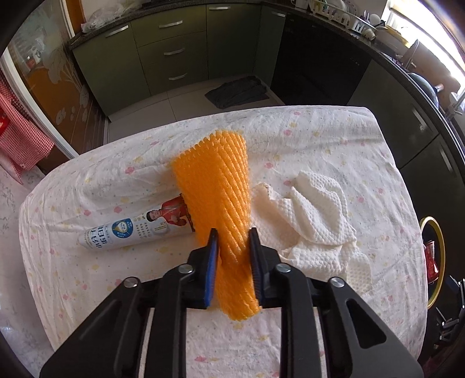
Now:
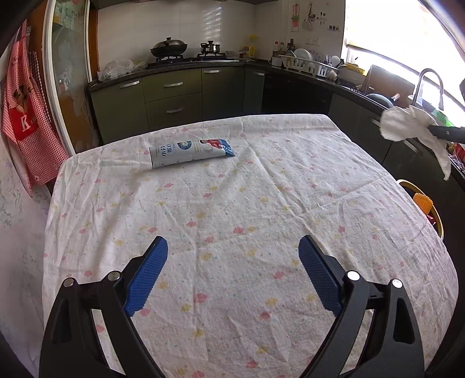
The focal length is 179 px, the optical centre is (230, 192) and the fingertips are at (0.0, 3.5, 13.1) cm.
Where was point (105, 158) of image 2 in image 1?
[48, 220]
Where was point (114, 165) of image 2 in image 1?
[60, 232]
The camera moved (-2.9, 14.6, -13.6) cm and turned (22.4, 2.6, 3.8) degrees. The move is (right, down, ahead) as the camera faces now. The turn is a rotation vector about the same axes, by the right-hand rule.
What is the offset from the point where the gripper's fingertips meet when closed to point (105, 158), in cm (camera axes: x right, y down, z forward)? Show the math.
Match in image 1: (48, 220)
Lens distortion: too large to triangulate
Depth ≈ 22.9 cm
Right of the camera ≈ -19.8 cm
Down from the camera ≈ -5.4 cm
Offset = (right, down, depth) − fingertips = (-19.8, -5.4, 22.9) − (0.0, 3.5, 13.1) = (-19.8, -8.9, 9.8) cm
Is that point where the fingertips would close? no
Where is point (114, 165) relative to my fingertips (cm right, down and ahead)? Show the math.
Match in image 1: (60, 232)
Lens distortion: too large to triangulate
Depth ≈ 22.9 cm
Right of the camera ≈ -17.7 cm
Down from the camera ≈ -4.0 cm
Offset = (right, down, depth) − fingertips = (-17.7, -4.0, 22.9) − (0.0, 3.5, 13.1) = (-17.7, -7.5, 9.8) cm
Is that point where the fingertips would close? no
